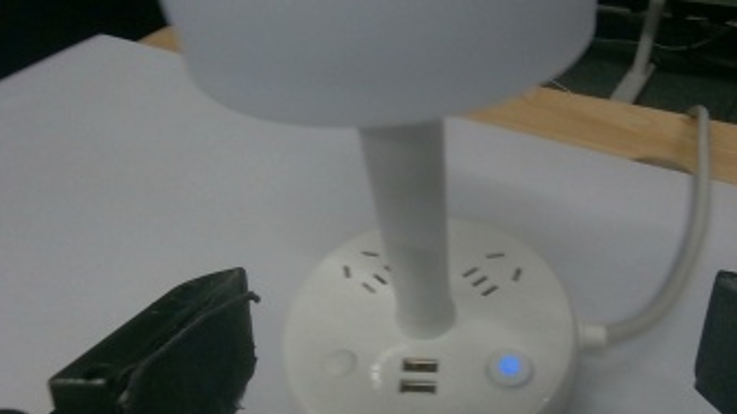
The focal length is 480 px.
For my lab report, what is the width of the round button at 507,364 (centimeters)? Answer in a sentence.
The physical width of the round button at 507,364 comes out to 1.5 cm.

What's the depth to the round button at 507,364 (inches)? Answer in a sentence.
From the viewpoint of this photo, the round button at 507,364 is 6.7 in away.

